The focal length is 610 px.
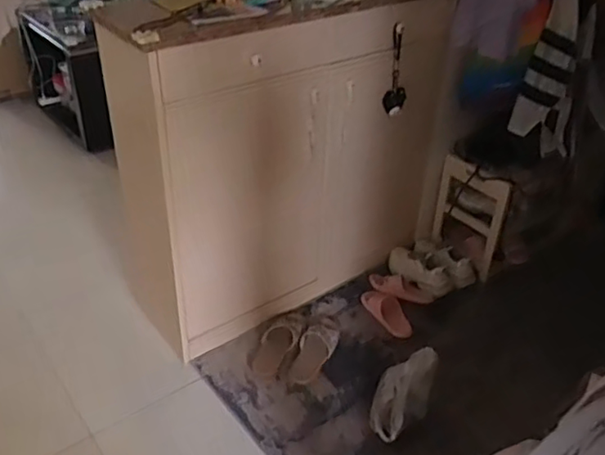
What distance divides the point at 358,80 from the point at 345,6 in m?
0.187

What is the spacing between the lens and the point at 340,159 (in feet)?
5.625

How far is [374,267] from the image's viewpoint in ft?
6.690

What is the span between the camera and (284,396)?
5.402 feet

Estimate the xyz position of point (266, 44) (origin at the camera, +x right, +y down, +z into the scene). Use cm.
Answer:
(-8.2, -41.0, 136.4)

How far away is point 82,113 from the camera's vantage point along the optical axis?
2.486m

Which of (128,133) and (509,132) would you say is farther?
(509,132)

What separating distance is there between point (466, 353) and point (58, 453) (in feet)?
3.875

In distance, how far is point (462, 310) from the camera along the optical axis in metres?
1.876

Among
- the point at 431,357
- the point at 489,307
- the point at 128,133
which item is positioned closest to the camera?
the point at 128,133

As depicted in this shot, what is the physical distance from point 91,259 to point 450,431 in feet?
4.662

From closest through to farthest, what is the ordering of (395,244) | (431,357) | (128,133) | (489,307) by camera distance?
(128,133) → (431,357) → (489,307) → (395,244)

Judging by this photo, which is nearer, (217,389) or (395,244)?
(217,389)

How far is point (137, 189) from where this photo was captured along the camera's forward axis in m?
1.568

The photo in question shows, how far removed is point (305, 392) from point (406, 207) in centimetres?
68.5

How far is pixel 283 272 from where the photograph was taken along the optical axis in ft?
5.958

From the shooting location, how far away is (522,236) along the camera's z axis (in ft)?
6.511

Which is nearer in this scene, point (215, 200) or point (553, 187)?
point (215, 200)

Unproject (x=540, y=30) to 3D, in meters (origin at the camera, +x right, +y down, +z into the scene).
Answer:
(0.612, -0.507, 1.565)

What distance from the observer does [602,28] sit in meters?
1.713

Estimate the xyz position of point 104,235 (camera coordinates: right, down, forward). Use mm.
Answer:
(-766, 30, 2345)

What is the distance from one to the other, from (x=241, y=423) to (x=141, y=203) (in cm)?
63.1

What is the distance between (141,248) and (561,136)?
1230 mm
